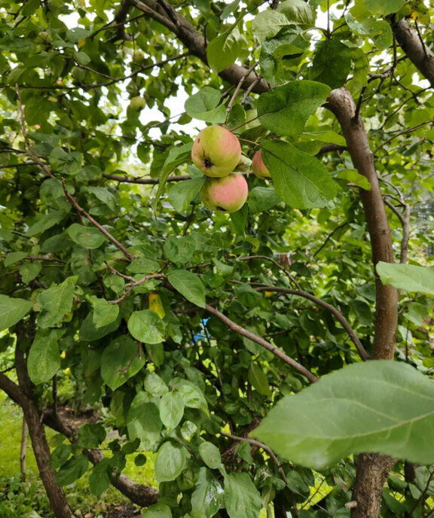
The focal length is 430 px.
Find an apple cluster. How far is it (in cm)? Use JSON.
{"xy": [221, 168], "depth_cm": 52.5}
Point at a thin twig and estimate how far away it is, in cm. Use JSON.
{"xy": [65, 190], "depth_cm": 75.9}
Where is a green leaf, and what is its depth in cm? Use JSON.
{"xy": [297, 175], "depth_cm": 48.6}
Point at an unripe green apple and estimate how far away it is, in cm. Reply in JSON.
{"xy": [216, 151], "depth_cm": 49.1}
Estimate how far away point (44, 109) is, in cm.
103.3
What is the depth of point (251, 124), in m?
0.560
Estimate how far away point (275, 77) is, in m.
0.471
